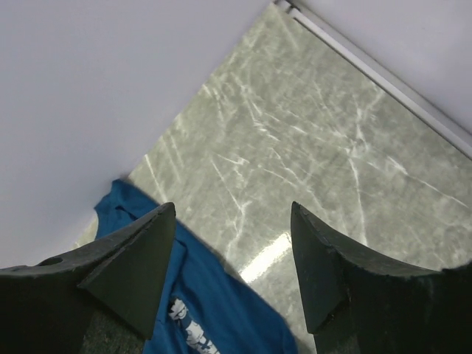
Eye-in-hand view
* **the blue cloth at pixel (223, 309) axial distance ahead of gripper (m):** 0.04
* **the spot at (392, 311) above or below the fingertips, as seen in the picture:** below
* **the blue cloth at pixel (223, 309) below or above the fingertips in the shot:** below
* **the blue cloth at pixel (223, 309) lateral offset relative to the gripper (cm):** left 2
